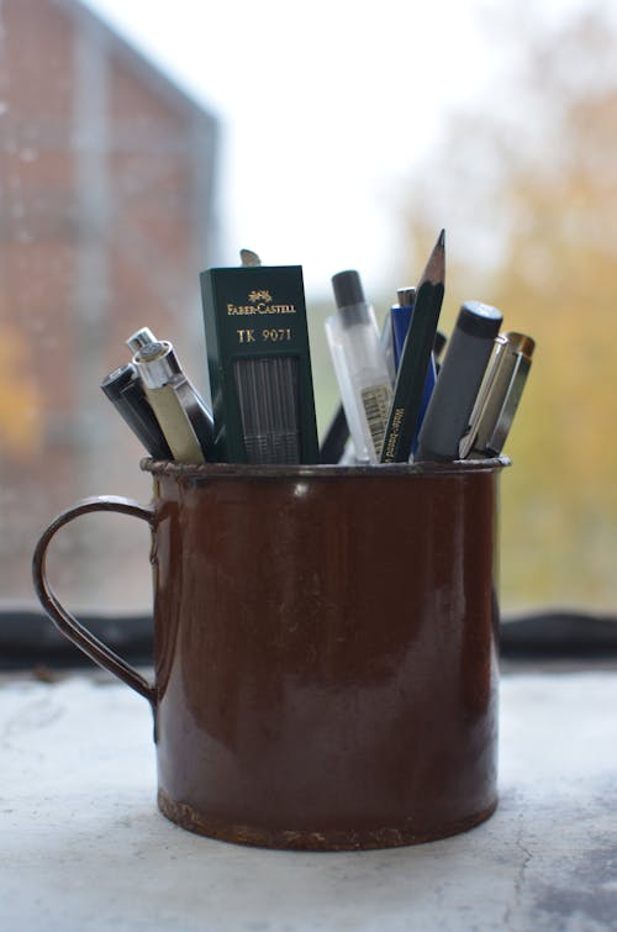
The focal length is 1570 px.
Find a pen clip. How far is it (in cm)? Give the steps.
Location: (483, 395)
Opposite edges: (462, 458), (504, 335)
Size in pixels = √((504 − 462)² + (458 − 335)²) = 130 px
Physical size ≈ 3.4 cm
Depth = focal length × physical size ÷ size in pixels = 1570 × 3.4 ÷ 130 = 41.1 cm
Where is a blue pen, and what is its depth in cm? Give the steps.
Location: (399, 342)
Opposite edges: (400, 288), (415, 452)
Size in pixels = √((415 − 400)² + (452 − 288)²) = 165 px
Physical size ≈ 4.3 cm
Depth = focal length × physical size ÷ size in pixels = 1570 × 4.3 ÷ 165 = 40.9 cm
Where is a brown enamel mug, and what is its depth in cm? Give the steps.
Location: (318, 648)
Opposite edges: (174, 463), (444, 833)
Size in pixels = √((444 − 174)² + (833 − 463)²) = 458 px
Physical size ≈ 11.1 cm
Depth = focal length × physical size ÷ size in pixels = 1570 × 11.1 ÷ 458 = 38.1 cm
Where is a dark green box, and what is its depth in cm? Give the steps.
Location: (249, 337)
Opposite edges: (252, 266), (264, 461)
Size in pixels = √((264 − 252)² + (461 − 266)²) = 195 px
Physical size ≈ 4.8 cm
Depth = focal length × physical size ÷ size in pixels = 1570 × 4.8 ÷ 195 = 38.6 cm
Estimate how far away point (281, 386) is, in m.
0.390
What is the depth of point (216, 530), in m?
0.381
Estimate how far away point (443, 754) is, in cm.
38.4
